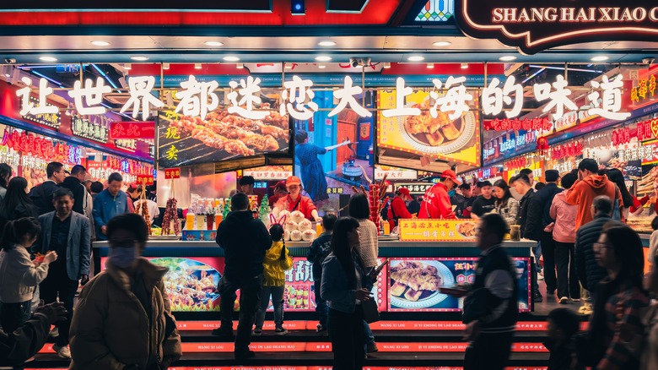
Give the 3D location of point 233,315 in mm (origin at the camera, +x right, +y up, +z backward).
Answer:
(-1134, -1543, -7152)

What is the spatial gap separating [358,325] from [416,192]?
12.4m

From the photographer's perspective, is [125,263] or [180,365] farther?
[180,365]

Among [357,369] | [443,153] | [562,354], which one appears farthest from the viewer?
[443,153]

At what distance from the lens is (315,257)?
6.46m

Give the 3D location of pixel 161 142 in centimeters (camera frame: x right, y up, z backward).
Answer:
(-309, 79, -1113)

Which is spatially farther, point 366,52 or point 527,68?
point 527,68

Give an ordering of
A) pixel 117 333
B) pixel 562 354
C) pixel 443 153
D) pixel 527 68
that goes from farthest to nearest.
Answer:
pixel 527 68 > pixel 443 153 > pixel 562 354 > pixel 117 333

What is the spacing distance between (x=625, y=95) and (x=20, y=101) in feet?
38.7

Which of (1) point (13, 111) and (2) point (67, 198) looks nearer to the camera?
(2) point (67, 198)

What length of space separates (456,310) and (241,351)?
266 cm

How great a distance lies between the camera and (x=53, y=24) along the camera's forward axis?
6906 mm

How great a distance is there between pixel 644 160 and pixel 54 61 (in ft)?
32.9

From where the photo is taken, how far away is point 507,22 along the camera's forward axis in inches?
250

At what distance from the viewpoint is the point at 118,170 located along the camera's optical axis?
62.7 ft

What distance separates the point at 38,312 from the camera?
9.53ft

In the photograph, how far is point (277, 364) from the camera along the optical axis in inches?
248

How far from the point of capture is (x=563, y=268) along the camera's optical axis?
25.8ft

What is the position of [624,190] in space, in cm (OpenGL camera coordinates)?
(377, -7, -770)

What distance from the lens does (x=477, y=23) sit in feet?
20.7

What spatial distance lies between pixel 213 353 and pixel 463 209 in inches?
249

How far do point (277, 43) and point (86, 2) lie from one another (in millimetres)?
2182

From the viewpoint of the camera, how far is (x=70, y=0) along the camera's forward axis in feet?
20.9
